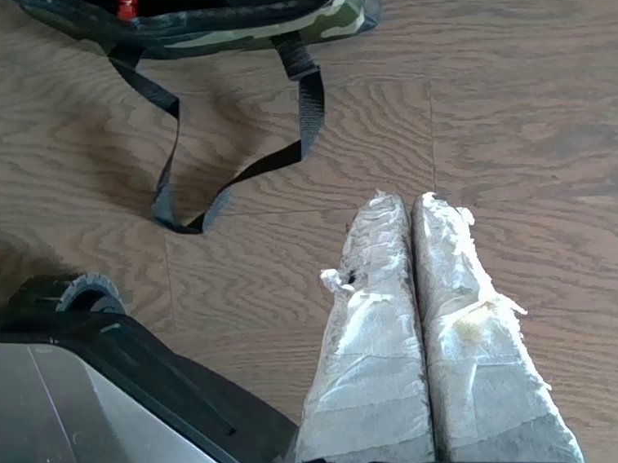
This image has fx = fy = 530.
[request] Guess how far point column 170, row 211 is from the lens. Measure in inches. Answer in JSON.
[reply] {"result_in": 23.3}
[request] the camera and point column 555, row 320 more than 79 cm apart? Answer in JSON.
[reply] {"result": false}
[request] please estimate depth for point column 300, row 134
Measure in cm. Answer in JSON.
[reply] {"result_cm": 52.8}
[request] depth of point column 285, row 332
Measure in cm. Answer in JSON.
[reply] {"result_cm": 58.9}
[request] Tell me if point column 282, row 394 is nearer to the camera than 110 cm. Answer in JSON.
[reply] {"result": true}
